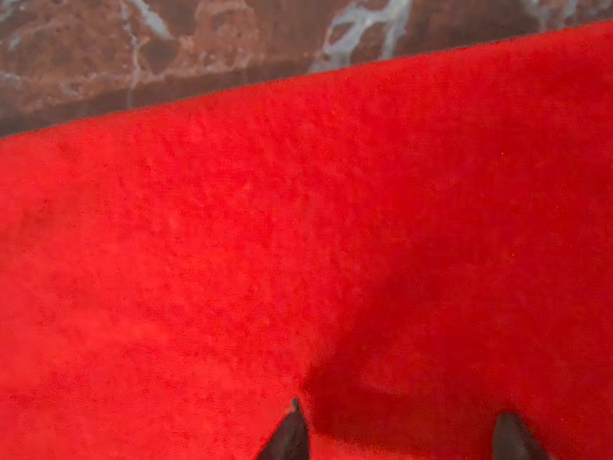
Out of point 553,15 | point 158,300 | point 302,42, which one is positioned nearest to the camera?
point 553,15

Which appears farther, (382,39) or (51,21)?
(51,21)

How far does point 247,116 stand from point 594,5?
3.08 inches

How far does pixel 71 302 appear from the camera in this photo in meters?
0.129

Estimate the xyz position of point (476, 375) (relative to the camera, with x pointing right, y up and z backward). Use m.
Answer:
(0.038, -0.030, -0.089)

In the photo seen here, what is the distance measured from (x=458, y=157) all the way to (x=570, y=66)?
0.028 m

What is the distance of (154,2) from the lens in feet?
0.358

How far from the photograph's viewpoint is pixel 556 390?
3.24 inches

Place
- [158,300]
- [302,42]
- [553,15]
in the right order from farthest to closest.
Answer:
[158,300]
[302,42]
[553,15]

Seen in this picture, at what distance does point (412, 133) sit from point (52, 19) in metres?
0.100

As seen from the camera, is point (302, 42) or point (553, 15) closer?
point (553, 15)

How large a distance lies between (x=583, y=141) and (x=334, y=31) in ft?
0.192

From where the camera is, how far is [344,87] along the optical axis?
0.090 m

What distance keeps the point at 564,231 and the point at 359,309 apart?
48 mm

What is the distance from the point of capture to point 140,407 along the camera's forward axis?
0.127 metres

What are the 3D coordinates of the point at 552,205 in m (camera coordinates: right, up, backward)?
(0.050, 0.004, -0.076)

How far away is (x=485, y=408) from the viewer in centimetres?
8.9

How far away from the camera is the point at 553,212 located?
77mm

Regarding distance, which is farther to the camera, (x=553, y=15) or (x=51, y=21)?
(x=51, y=21)

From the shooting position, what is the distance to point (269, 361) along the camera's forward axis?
0.357ft

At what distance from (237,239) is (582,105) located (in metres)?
0.082

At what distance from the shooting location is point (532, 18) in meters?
0.075

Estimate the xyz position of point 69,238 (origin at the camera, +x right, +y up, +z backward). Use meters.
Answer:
(-0.059, -0.001, -0.126)
